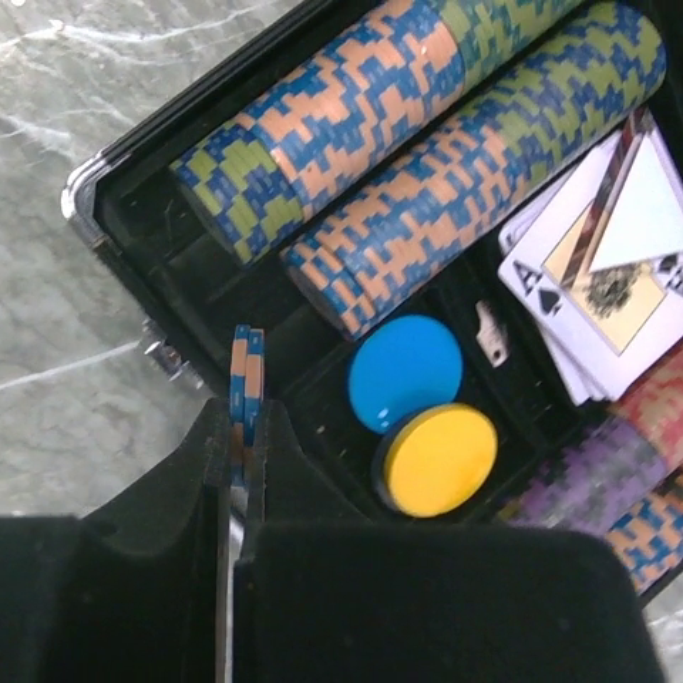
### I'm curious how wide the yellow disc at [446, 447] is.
5.0 centimetres.

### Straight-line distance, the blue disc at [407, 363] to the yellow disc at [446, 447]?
3.8 centimetres.

